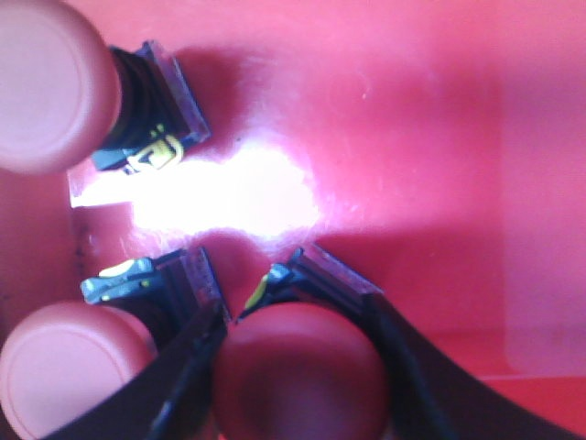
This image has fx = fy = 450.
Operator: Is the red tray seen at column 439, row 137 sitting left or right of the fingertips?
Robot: To center on the red tray seen at column 439, row 137, the arm must translate right.
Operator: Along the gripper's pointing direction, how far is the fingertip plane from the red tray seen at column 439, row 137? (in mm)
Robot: Projected onto the approach axis, the distance from the fingertips to the red tray seen at column 439, row 137 comes to 65 mm.
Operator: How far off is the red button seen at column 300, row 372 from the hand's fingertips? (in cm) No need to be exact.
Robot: Measured from the fingertips, the red button seen at column 300, row 372 is 3 cm away.
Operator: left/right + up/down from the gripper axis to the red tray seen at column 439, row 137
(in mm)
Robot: In gripper coordinates, pointing the fingers straight at the red tray seen at column 439, row 137 calls for a shift of 50 mm right and 38 mm up.
